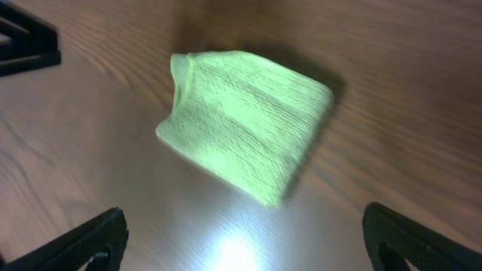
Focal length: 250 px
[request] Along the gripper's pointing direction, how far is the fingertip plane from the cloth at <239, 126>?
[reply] 148 mm.
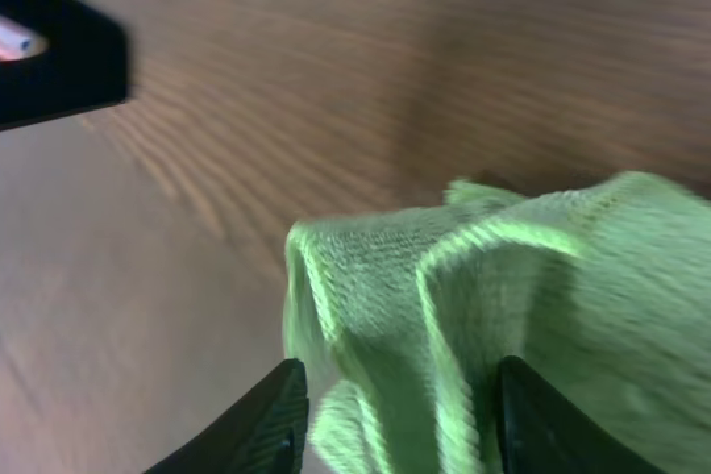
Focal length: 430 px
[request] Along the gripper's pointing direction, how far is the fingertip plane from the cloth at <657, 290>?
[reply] 29 mm.
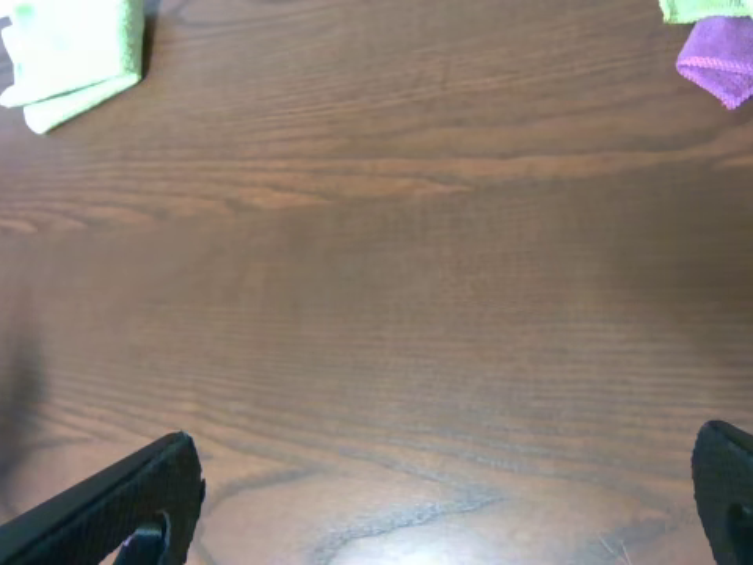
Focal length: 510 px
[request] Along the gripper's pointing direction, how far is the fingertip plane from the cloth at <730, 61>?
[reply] 227 mm.
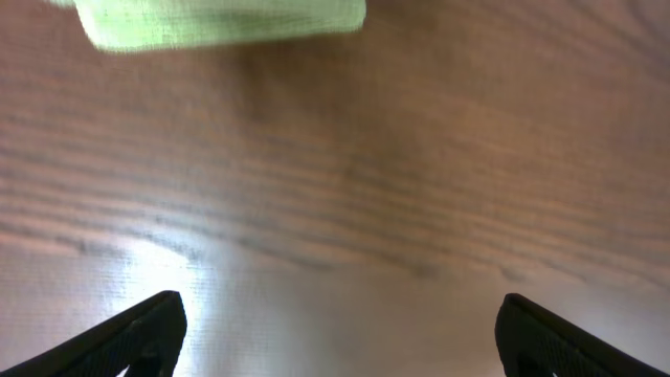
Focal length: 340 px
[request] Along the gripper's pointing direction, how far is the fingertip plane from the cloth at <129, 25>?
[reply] 127 mm.
